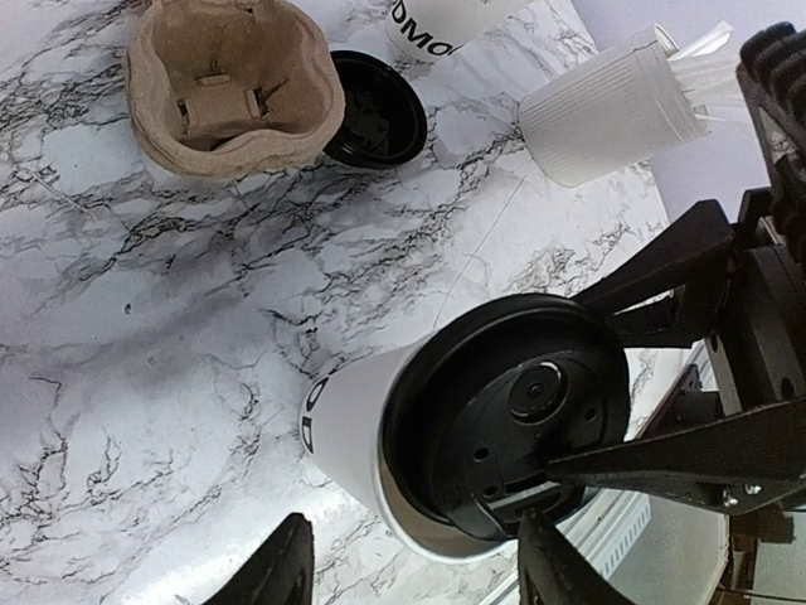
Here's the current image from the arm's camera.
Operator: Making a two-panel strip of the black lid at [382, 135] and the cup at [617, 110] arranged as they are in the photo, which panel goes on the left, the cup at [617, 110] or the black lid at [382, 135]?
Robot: The black lid
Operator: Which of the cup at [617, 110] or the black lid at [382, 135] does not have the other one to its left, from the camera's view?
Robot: The black lid
